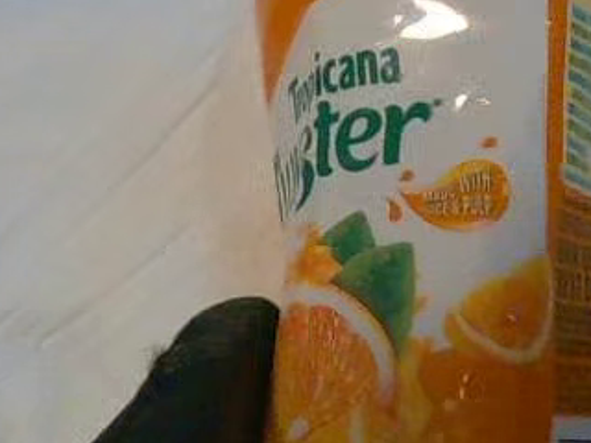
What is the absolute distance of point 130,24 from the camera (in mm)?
165

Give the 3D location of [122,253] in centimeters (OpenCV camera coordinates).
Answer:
(-3.1, 0.6, 14.7)

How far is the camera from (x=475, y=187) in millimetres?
75

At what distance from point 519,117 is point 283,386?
3.8 centimetres

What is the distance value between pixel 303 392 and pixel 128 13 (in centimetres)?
11.2

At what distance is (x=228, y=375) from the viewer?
3.19 inches

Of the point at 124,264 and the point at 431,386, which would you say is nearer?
the point at 431,386

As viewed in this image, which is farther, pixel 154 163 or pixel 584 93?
pixel 154 163

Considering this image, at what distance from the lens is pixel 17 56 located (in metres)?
0.178

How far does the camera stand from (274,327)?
9.2cm

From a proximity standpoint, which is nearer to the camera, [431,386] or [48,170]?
[431,386]

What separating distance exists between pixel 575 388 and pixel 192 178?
0.091 meters

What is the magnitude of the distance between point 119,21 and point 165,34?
0.013m

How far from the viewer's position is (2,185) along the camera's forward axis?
0.167 m

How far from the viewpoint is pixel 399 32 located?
84 mm

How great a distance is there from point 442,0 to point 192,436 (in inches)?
2.06

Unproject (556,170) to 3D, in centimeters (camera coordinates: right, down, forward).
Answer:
(2.7, -0.5, 7.5)

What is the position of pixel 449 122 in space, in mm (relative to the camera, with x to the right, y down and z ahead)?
(16, -10, 78)

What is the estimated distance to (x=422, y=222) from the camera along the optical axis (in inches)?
3.01

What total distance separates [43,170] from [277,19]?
8.2 cm

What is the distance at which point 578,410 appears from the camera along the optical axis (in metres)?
0.069
